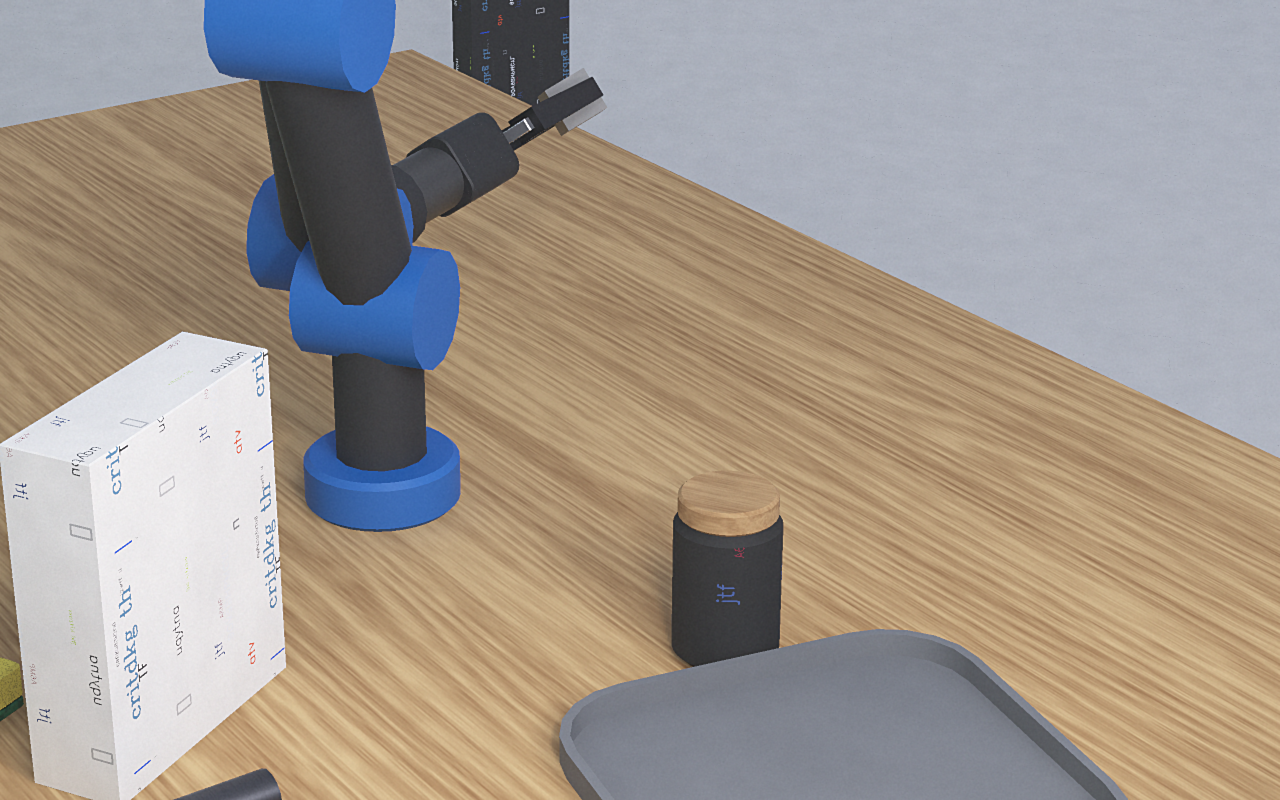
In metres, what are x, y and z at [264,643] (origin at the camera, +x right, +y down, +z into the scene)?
(-0.216, 0.140, 1.475)

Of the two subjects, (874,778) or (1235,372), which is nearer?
(874,778)

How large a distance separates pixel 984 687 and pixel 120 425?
51.2cm

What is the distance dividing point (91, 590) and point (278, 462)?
441 mm

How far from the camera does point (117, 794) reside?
1366mm

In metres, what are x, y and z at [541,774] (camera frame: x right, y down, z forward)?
(-0.054, 0.205, 1.402)

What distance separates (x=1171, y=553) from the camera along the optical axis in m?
1.64

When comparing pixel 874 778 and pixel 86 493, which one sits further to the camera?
pixel 874 778

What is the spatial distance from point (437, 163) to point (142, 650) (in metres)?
0.52

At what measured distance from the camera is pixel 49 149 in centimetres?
233.9

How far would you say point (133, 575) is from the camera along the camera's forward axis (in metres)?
1.34

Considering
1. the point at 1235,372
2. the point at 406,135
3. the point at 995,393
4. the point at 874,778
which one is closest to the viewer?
the point at 874,778

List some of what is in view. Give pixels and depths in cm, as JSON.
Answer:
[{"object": "jar", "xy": [726, 567], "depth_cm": 146.4}]

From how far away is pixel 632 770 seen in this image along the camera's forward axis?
140.1cm

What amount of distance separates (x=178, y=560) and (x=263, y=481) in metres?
0.09

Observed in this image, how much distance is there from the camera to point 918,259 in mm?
3868

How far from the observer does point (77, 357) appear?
1.91 meters

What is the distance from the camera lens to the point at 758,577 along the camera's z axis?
1.47 metres
